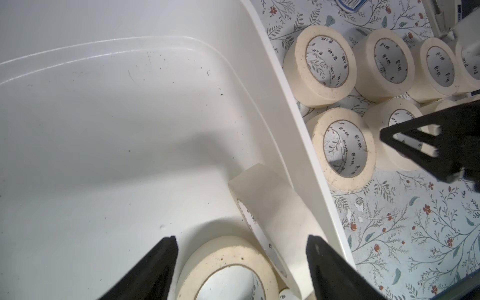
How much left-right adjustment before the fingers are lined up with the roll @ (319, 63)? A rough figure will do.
0.14 metres to the right
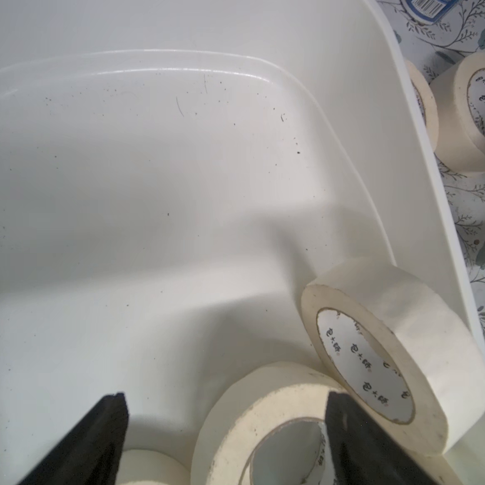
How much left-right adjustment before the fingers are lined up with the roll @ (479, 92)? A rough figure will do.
0.30 metres to the right
